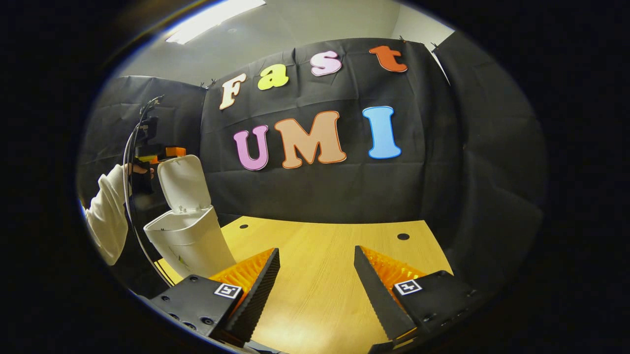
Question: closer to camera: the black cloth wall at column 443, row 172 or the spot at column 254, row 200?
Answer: The black cloth wall at column 443, row 172.

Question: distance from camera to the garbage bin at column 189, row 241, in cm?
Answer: 30.1 cm.

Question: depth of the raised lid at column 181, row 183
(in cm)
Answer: 38.2 cm.

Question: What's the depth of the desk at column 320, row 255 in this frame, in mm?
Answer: 582 mm.

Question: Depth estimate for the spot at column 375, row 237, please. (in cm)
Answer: 65.2 cm.

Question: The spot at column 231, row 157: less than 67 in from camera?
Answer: Yep.

